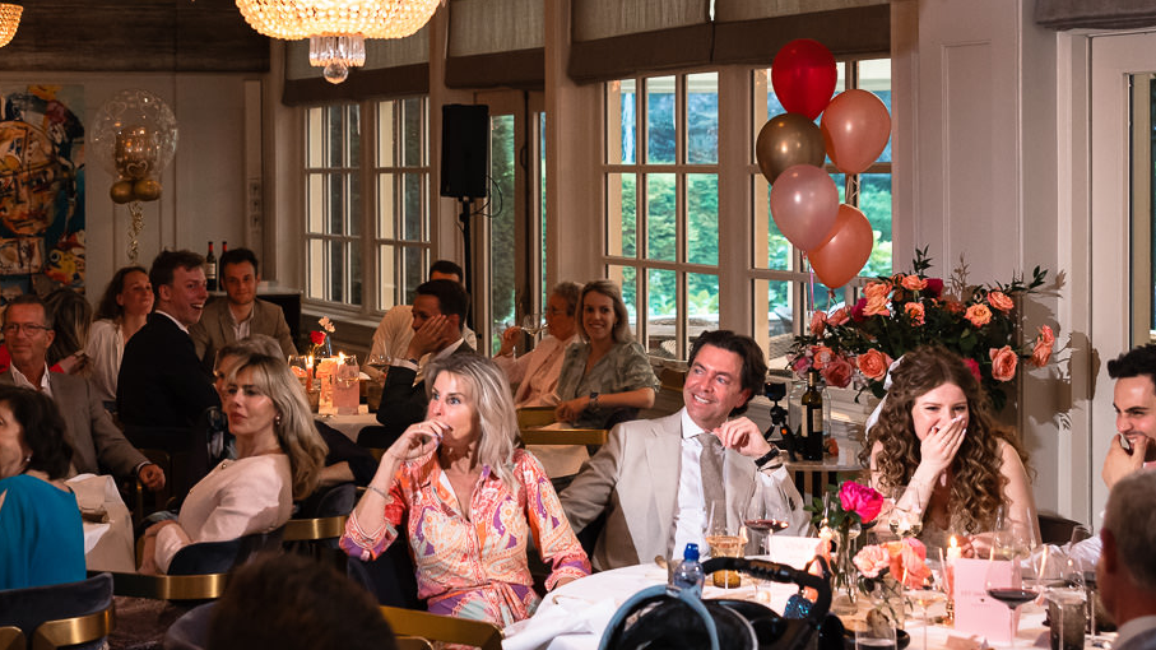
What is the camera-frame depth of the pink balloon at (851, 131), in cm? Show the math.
Edges: (856, 88), (855, 174)
Real size across the line of sight ~ 32.5 cm
Size in pixels = sqrt((856 - 855)**2 + (174 - 88)**2) = 86 px
Focal length ~ 1770 px
Depth = focal length * real size / size in pixels = 1770 * 32.5 / 86 = 668.9 cm
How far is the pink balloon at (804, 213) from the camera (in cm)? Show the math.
Edges: (805, 164), (805, 251)
Real size across the line of sight ~ 33.2 cm
Size in pixels = 251 - 164 = 87 px
Depth = focal length * real size / size in pixels = 1770 * 33.2 / 87 = 675.4 cm
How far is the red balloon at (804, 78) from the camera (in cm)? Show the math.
Edges: (808, 38), (809, 119)
Real size across the line of sight ~ 31.9 cm
Size in pixels = sqrt((809 - 808)**2 + (119 - 38)**2) = 81 px
Depth = focal length * real size / size in pixels = 1770 * 31.9 / 81 = 697.1 cm
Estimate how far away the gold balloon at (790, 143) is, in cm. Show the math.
Edges: (755, 155), (822, 132)
Real size across the line of sight ~ 27.8 cm
Size in pixels = sqrt((822 - 755)**2 + (155 - 132)**2) = 71 px
Depth = focal length * real size / size in pixels = 1770 * 27.8 / 71 = 693.0 cm
